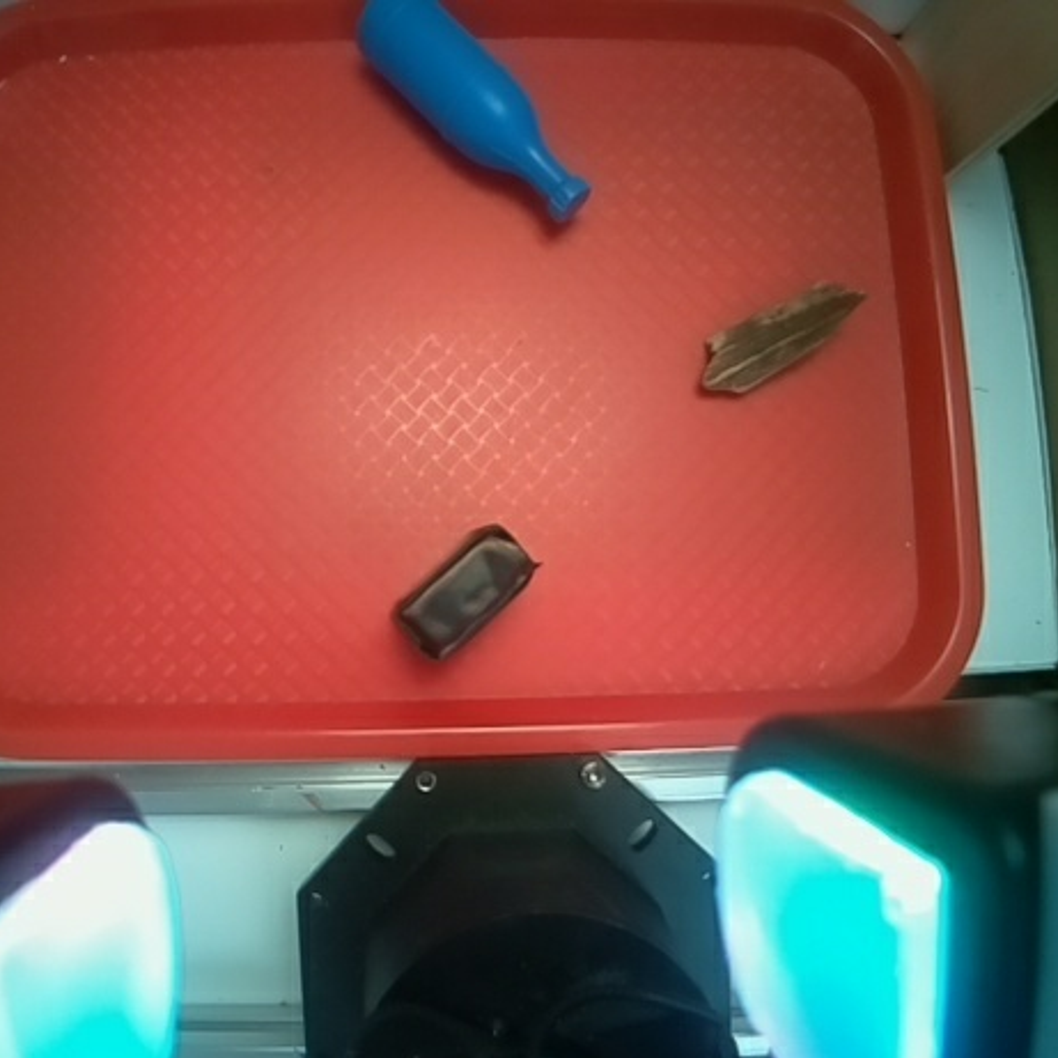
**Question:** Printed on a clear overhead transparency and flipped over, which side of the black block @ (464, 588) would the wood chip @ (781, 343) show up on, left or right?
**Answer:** left

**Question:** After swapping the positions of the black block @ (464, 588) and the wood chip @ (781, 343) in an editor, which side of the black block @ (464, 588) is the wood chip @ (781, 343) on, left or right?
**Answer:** left

